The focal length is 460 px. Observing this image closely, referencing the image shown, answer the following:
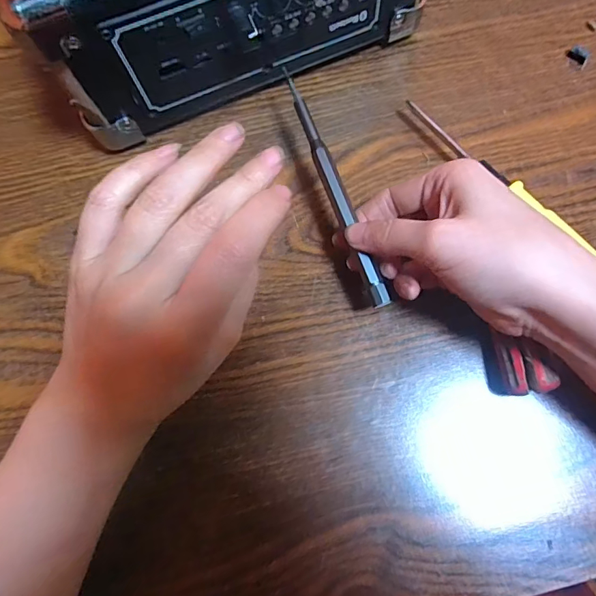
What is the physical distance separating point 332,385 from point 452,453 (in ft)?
2.587

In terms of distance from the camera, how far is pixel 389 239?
208mm

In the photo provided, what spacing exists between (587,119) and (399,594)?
0.971ft

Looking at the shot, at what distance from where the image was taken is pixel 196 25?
22.4cm

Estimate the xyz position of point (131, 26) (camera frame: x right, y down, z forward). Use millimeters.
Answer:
(-76, -125, 215)

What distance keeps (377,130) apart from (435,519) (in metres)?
0.226

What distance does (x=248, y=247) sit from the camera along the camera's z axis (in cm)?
15.3

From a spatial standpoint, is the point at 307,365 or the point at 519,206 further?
the point at 307,365

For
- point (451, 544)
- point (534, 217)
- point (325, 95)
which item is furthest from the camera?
point (325, 95)

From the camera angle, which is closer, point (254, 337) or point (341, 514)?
point (341, 514)

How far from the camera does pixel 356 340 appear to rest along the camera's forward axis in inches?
9.93

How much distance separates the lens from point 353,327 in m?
0.254

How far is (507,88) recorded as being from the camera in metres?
0.287

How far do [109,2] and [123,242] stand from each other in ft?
0.377

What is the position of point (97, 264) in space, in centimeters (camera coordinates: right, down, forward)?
(-7.2, -1.2, 16.9)

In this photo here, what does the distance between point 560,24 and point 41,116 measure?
342 mm

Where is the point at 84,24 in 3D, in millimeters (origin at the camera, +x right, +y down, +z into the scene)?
(-92, -119, 204)

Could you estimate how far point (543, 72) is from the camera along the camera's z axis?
28.8cm

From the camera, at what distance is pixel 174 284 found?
15.8cm

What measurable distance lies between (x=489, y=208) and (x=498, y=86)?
147 millimetres

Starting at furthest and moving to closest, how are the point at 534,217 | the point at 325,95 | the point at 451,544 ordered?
the point at 325,95, the point at 451,544, the point at 534,217

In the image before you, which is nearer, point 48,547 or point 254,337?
point 48,547

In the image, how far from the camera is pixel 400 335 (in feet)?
0.825
